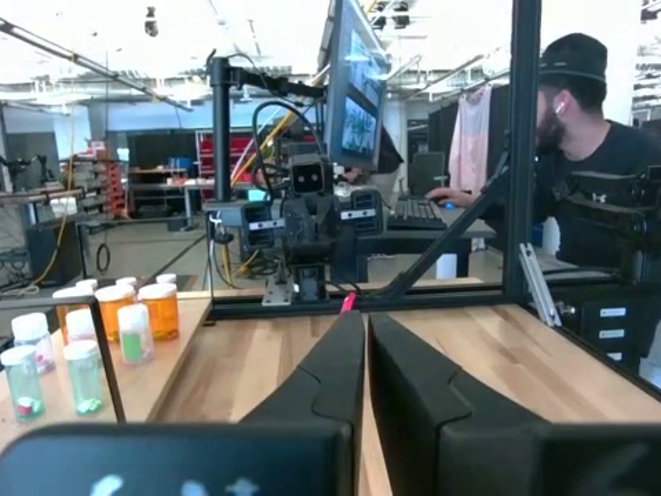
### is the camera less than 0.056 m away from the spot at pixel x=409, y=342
No.

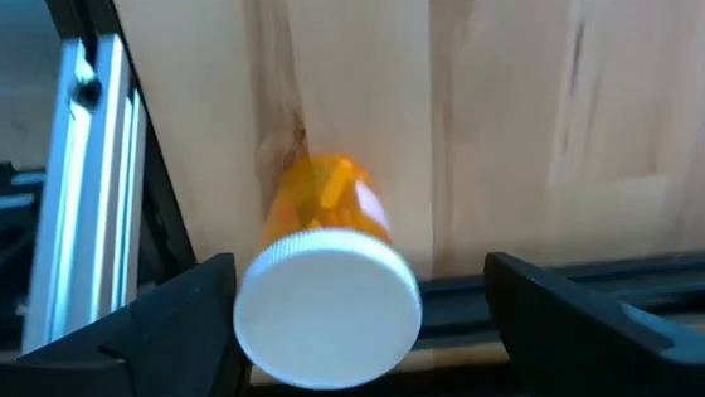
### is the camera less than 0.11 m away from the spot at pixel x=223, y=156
No.

